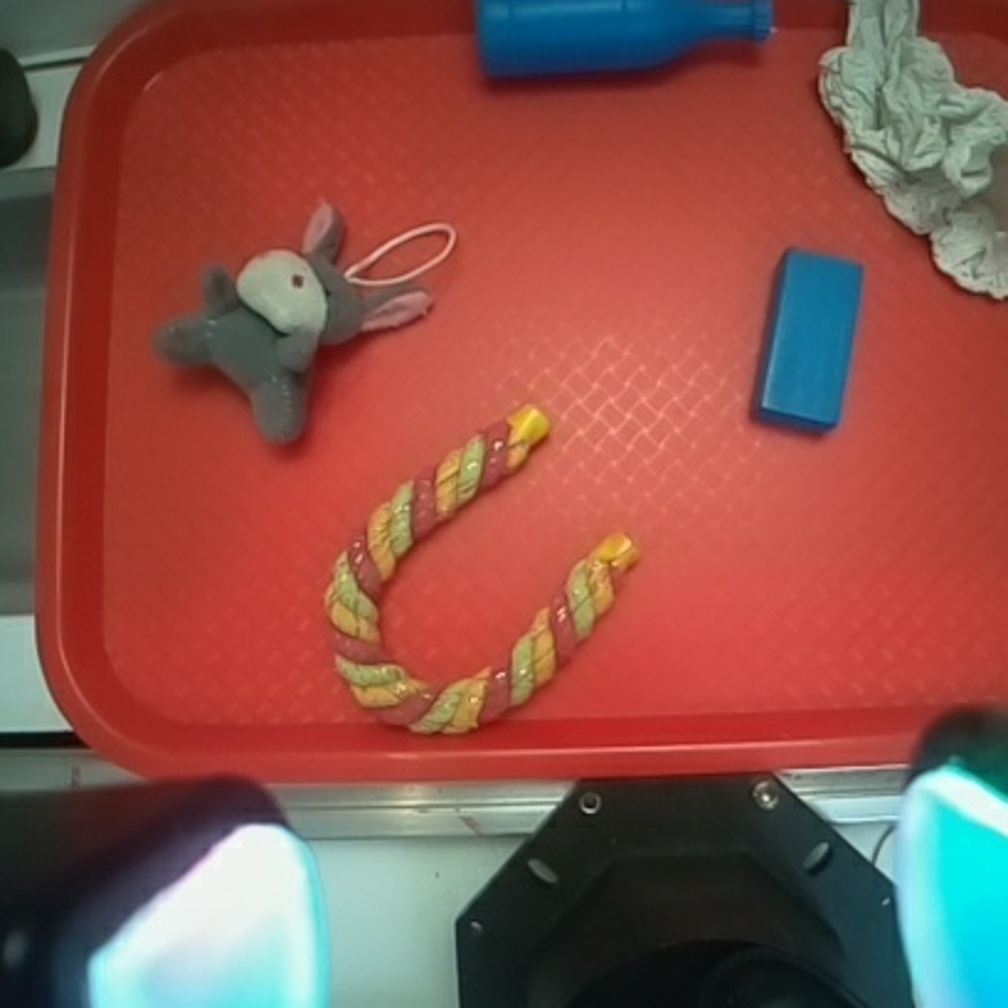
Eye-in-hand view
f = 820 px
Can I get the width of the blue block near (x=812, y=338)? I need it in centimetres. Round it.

Roughly 3 centimetres.

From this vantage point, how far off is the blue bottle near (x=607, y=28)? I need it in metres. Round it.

0.28 metres or so.

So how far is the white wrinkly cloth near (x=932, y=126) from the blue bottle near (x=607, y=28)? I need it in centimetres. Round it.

Around 12 centimetres, point to point.

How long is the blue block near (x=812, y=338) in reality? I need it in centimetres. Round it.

Approximately 6 centimetres.

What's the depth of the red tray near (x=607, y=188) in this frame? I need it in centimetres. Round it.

30 centimetres, roughly.

